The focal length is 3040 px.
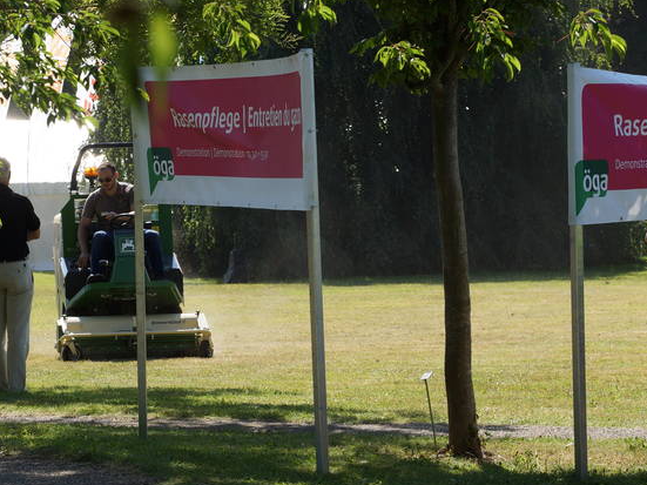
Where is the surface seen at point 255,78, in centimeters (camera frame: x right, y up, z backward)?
(-40, 96, -1775)

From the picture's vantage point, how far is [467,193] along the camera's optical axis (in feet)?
259

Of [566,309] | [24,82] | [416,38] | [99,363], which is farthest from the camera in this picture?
[566,309]

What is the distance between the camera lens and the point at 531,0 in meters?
18.6

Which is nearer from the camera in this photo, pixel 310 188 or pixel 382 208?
pixel 310 188

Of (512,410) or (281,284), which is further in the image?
(281,284)

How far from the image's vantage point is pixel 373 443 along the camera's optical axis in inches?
788

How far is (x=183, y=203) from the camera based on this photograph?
1882 cm

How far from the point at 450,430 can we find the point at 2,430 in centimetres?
362

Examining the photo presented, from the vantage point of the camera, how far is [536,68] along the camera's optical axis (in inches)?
2966

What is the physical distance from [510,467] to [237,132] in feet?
8.34

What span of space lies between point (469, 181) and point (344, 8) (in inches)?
444

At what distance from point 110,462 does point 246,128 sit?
7.19ft

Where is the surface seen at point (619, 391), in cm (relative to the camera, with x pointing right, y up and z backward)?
(266, -134, -2740)

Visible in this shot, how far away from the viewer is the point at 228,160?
1824 cm

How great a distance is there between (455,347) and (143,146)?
2306mm

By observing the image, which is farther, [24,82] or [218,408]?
[218,408]

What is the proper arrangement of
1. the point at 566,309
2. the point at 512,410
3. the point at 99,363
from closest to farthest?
the point at 512,410 → the point at 99,363 → the point at 566,309

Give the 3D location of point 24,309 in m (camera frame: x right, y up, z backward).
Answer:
(-2.60, -0.58, -26.29)

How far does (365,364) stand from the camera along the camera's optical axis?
3389 cm

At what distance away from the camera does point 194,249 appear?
79.3 metres

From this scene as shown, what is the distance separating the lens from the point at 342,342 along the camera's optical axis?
39981mm

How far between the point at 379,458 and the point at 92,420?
15.4 feet
